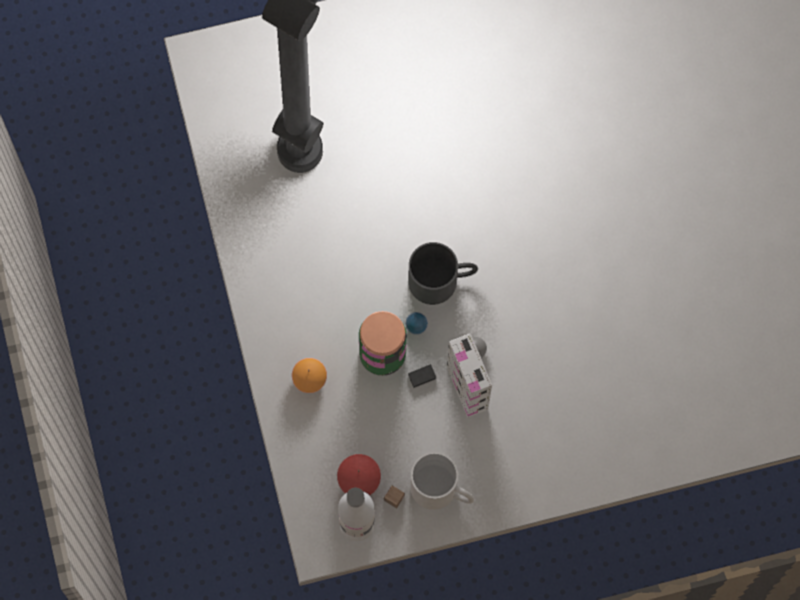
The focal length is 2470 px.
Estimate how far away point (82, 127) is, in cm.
518.8
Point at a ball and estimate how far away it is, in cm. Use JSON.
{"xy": [416, 323], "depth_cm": 432.0}
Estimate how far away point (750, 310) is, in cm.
437.1
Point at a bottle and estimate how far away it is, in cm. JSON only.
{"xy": [356, 515], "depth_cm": 409.1}
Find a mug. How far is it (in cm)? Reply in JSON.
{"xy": [436, 482], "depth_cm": 427.6}
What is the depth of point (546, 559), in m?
4.93
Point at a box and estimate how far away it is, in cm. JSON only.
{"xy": [469, 375], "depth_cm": 415.6}
